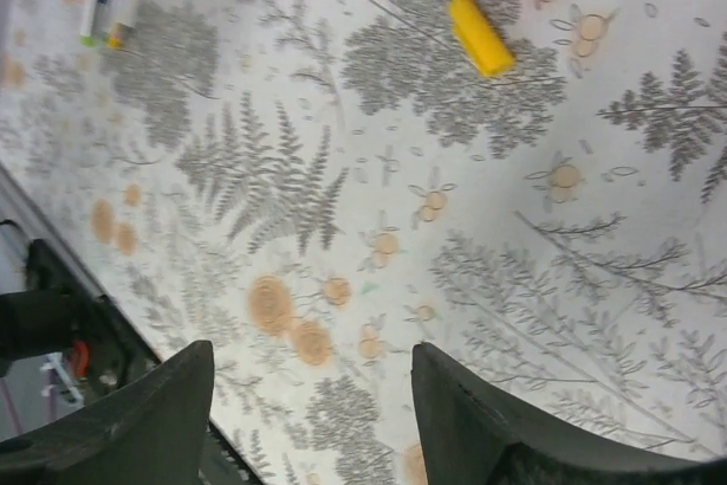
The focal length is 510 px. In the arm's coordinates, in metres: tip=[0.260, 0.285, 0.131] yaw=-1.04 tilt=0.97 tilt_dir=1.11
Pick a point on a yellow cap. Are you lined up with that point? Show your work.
Yellow cap: at (485, 47)
Going straight down, the gripper lands at: (481, 299)
Offset right in the picture ≈ 0.003 m
Offset up in the picture ≈ 0.114 m
Picture right, in the arm's axes = (cos(yaw), sin(yaw)) = (cos(-1.04), sin(-1.04)) = (0.506, -0.862)
Picture up, in the arm's axes = (-sin(yaw), cos(yaw)) = (0.862, 0.506)
Move = offset right × picture right + offset up × picture up = 0.003 × (0.506, -0.862) + 0.114 × (0.862, 0.506) = (0.100, 0.055) m
Goal = tip + move = (0.260, 0.285) + (0.100, 0.055) = (0.360, 0.340) m
Distance to move = √(0.100² + 0.055²) = 0.114 m
Lined up (within 0.02 m)? 0.114 ≥ 0.02, so no
